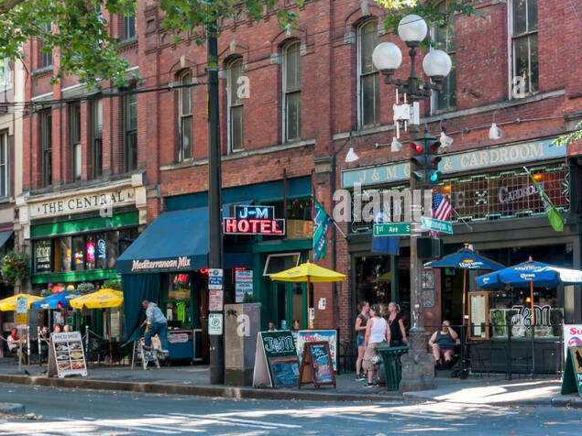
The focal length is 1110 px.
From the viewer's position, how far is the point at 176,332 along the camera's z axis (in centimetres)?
3245

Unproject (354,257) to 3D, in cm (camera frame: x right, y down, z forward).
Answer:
(162, 102, 2840)

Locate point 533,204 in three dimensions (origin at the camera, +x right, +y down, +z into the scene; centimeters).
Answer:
(527, -29, 2390)

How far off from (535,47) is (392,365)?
8.13 m

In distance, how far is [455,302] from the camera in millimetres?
26036

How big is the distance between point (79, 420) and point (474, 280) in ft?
38.0

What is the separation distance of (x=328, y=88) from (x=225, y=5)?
8251 mm

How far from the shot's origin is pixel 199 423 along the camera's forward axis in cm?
1596

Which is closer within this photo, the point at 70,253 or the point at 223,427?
the point at 223,427

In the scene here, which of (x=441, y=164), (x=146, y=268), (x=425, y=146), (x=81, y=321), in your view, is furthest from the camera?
(x=81, y=321)

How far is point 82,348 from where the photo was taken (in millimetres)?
28630

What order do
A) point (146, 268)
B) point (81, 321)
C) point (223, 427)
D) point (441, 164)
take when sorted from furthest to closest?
1. point (81, 321)
2. point (146, 268)
3. point (441, 164)
4. point (223, 427)

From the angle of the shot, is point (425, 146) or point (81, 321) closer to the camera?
point (425, 146)

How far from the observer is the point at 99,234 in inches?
1497

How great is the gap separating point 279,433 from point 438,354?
36.3 feet

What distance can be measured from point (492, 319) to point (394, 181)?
4.35 m

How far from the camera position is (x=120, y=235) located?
36.8m

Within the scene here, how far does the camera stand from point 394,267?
88.6 ft

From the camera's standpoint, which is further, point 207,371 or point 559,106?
point 207,371

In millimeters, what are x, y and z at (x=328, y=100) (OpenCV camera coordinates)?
(988, -3062, 29119)

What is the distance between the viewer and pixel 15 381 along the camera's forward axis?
2916cm

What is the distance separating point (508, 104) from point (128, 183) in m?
15.3

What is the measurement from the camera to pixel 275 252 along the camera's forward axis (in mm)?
30920
